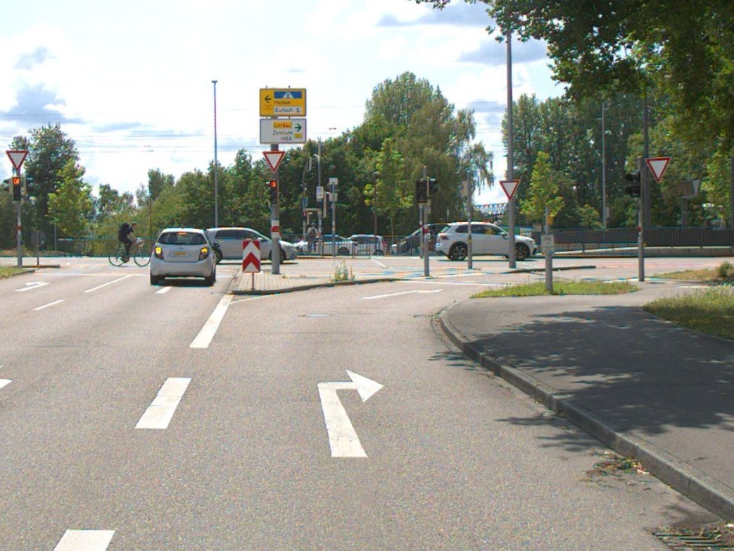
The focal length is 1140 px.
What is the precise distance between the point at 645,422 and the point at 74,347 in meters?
8.01

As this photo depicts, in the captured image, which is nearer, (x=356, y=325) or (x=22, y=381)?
(x=22, y=381)

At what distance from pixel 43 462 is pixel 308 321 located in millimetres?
11721

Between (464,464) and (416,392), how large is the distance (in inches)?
130

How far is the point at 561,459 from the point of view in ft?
26.1

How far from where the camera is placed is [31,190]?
4010cm

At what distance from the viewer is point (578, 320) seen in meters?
17.0

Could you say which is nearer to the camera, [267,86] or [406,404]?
[406,404]

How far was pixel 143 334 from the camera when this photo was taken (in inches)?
650

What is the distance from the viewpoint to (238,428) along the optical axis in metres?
8.76

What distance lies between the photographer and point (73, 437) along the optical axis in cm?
820

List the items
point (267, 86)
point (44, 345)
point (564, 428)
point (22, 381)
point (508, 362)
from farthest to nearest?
point (267, 86)
point (44, 345)
point (508, 362)
point (22, 381)
point (564, 428)

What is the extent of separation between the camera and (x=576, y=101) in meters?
21.5

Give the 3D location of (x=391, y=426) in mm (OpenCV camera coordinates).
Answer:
(186, 1125, 8969)

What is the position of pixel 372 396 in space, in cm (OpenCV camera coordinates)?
(5, 108, 1074)

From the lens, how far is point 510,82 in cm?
4290

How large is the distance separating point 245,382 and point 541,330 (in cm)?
569

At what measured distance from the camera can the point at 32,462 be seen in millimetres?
7296

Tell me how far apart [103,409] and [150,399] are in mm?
734

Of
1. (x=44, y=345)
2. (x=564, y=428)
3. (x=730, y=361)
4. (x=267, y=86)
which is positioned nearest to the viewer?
(x=564, y=428)

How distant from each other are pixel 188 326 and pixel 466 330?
14.7 feet

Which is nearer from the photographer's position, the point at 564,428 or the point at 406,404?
the point at 564,428

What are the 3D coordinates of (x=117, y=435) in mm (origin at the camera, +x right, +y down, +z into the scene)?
(-1833, 1116, 8278)
